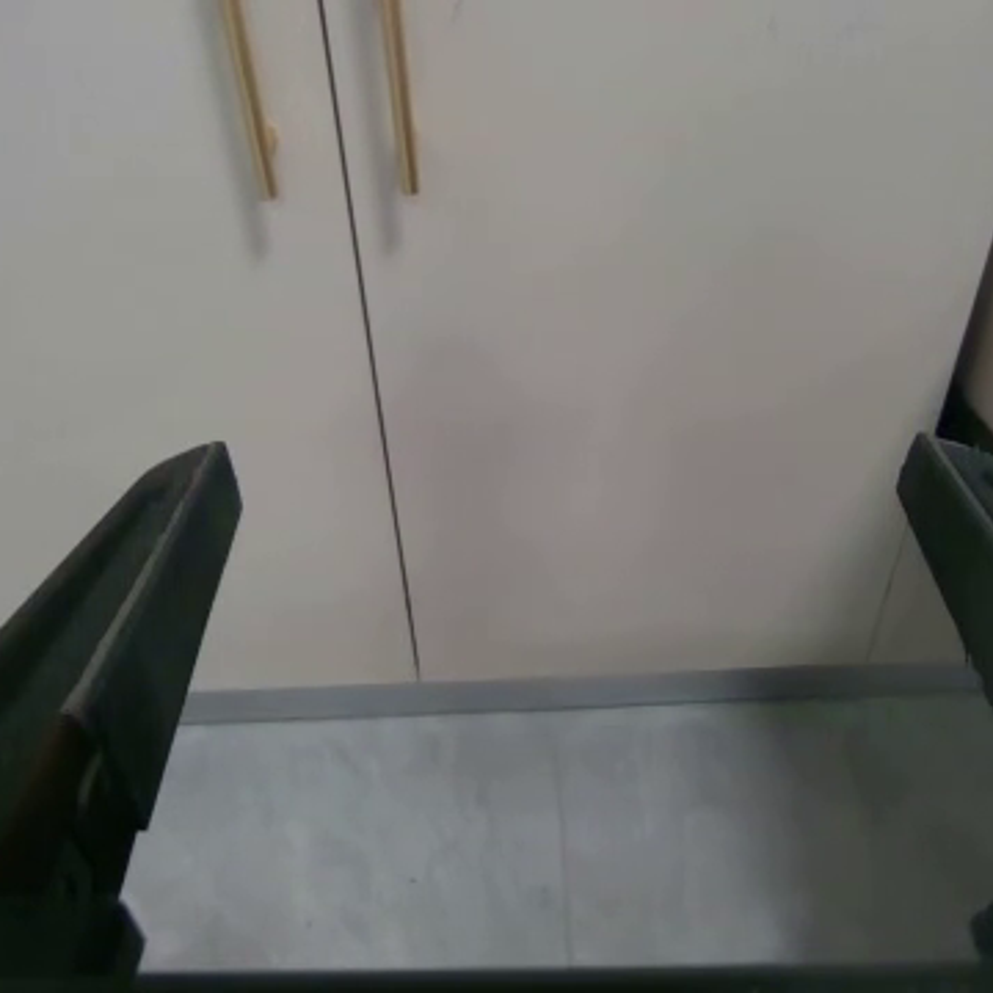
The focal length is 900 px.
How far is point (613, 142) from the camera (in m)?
0.537
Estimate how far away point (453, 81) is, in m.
0.514
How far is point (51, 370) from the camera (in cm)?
62.1
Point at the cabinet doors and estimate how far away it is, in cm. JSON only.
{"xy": [539, 304], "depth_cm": 60.0}
